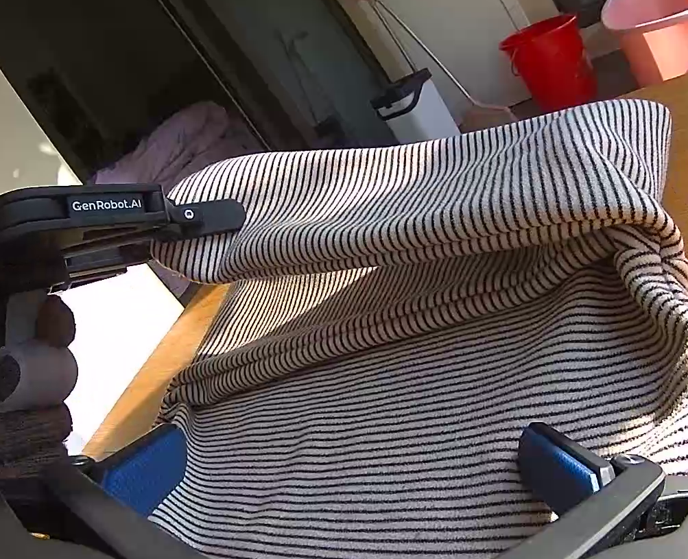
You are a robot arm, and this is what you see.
<question>What's the distance to the spot at pixel (517, 47) from the camera position, in feet? Reply in plain English.</question>
<answer>Somewhere near 5.7 ft.</answer>
<question>How far is the spot at pixel (424, 547) from where the picture was taken, in feet? Reply in plain English.</question>
<answer>Approximately 0.4 ft.</answer>
<question>What's the camera depth reading for the spot at pixel (170, 162), in feet? Reply in plain English.</question>
<answer>Roughly 6.3 ft from the viewpoint.</answer>
